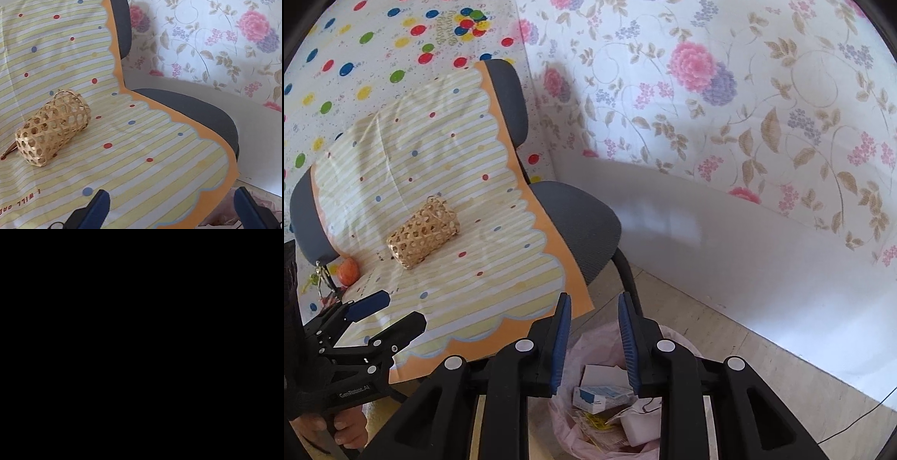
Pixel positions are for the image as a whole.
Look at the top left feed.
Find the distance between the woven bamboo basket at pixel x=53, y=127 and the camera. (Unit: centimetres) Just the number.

24.9

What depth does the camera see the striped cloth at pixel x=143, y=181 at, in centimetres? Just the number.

21.3

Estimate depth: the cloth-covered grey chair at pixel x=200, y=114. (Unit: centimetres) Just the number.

34.4

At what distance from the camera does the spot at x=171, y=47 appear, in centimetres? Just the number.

65.8

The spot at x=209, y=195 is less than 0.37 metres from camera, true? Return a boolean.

True

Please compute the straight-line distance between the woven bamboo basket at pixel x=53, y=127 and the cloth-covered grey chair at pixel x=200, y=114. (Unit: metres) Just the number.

0.276

